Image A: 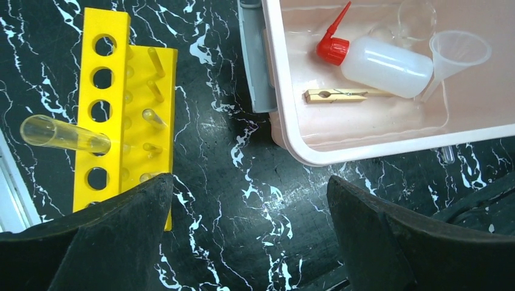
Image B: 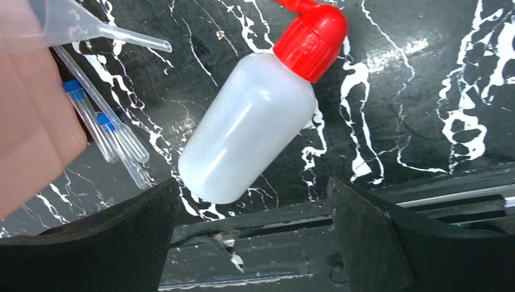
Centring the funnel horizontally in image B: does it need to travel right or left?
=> right
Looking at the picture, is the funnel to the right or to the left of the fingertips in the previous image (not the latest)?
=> right
